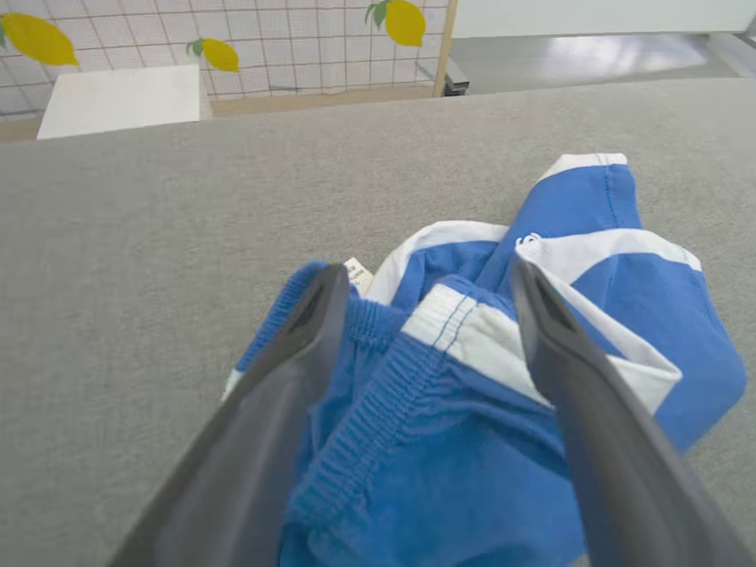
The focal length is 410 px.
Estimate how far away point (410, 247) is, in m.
0.208
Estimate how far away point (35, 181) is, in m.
0.245
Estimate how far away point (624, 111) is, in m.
0.381
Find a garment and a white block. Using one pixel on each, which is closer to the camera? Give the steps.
Garment: at (432, 487), depth ~ 12.2 cm
White block: at (105, 100), depth ~ 63.4 cm
Compare the depths: 12.2 < 63.4
Closer to the camera: garment
